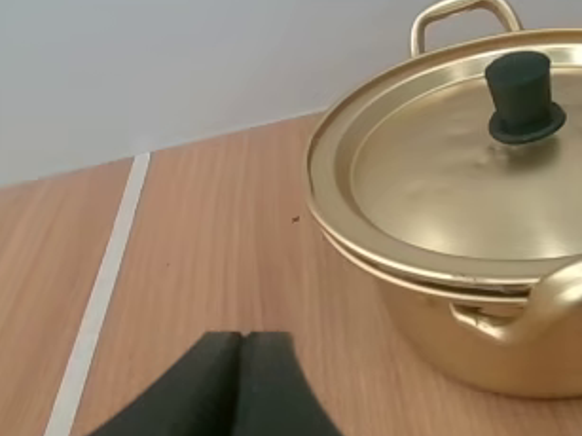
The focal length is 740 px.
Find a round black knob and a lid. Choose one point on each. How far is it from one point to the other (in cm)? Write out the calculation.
Round black knob: at (527, 114), depth: about 25.9 cm
Lid: at (455, 175), depth: about 25.9 cm
Offset across the image: about 3.3 cm
Depth offset = 25.9 - 25.9 = 0.0 cm
Total distance = sqrt(offset across the image^2 + depth offset^2) = sqrt(3.3^2 + 0.0^2) = 3.3 cm
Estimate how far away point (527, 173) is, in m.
0.247
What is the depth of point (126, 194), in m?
0.463
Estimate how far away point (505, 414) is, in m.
0.259
